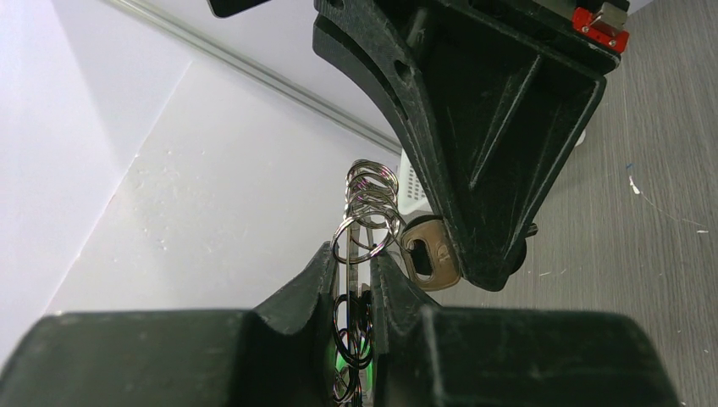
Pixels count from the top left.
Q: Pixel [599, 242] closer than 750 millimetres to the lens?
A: Yes
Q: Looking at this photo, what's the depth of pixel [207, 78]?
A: About 817 millimetres
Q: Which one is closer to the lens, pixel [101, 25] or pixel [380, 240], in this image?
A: Pixel [380, 240]
